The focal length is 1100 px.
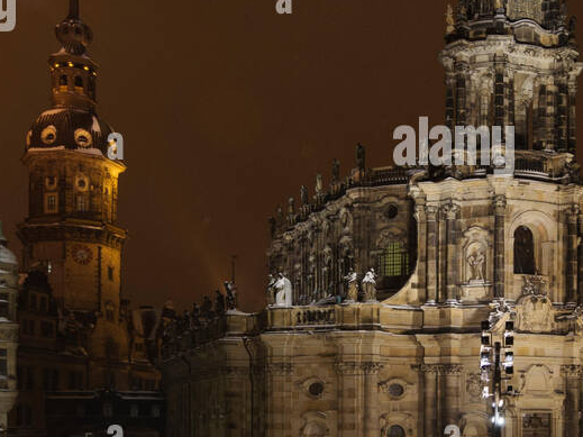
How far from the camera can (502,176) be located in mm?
55914

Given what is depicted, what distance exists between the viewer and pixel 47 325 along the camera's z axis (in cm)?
7559

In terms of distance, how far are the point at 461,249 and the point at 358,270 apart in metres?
9.84

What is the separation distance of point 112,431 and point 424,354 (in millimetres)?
26234

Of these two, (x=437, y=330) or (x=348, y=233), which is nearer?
(x=437, y=330)

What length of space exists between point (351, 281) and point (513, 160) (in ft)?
35.0

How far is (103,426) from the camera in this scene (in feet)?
256

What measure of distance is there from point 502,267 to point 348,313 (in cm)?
824

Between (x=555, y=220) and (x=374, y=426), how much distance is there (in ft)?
47.0

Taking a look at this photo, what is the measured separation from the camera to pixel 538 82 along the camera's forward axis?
195ft

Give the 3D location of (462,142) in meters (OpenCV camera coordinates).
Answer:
(9.12, -4.10, 58.14)

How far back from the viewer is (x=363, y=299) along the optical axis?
57.1 metres

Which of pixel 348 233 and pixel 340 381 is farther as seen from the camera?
pixel 348 233

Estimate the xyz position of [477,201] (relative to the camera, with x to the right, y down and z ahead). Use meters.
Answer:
(9.77, -0.88, 56.93)

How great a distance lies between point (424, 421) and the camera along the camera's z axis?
184ft

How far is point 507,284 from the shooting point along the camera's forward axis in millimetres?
55606

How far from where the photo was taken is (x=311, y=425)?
5705cm

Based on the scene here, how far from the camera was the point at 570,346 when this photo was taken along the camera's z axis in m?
55.9

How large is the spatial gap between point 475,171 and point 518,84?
6112mm

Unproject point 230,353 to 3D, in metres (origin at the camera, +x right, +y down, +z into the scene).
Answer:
(-3.28, 7.53, 62.68)
